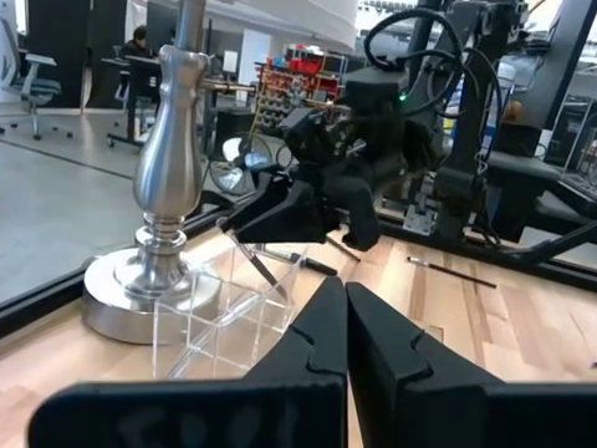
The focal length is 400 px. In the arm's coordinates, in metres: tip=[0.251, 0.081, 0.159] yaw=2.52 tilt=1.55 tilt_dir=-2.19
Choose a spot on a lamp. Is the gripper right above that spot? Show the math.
Lamp: pixel (138, 274)
Where the gripper would land: below the image
Error right in the image ≈ -0.142 m
Error up in the image ≈ 0.218 m
Image right, in the arm's axes = (cos(yaw), sin(yaw)) = (cos(2.52), sin(2.52)) = (-0.813, 0.582)
Image up, in the arm's axes = (-sin(yaw), cos(yaw)) = (-0.582, -0.813)
Move = error right × image right + error up × image up = -0.142 × (-0.813, 0.582) + 0.218 × (-0.582, -0.813) = (-0.011, -0.260) m
Target = tip + move = (0.251, 0.081) + (-0.011, -0.260) = (0.240, -0.179) m
Distance to move = √((-0.011)² + (-0.260)²) = 0.260 m
Lined up (within 0.02 m)? 0.260 ≥ 0.02, so no
